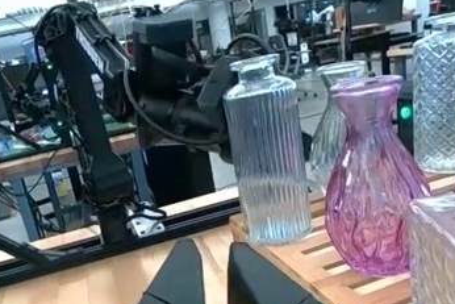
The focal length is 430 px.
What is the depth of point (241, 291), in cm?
8.5
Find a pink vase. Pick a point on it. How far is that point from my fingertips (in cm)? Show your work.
Where the fingertips would meet: pixel (214, 273), depth ≈ 10.9 cm
Pink vase: pixel (378, 180), depth ≈ 24.4 cm
Ahead = object depth - fingertip depth = 24.4 - 10.9 = 13.5 cm
Right of the fingertips ≈ 10.7 cm
Down from the fingertips ≈ -3.0 cm
Distance = √(ahead² + right² + down²) = √(13.5² + 10.7² + (-3.0)²) = 17.5 cm
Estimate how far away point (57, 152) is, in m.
2.06
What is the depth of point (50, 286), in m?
0.71
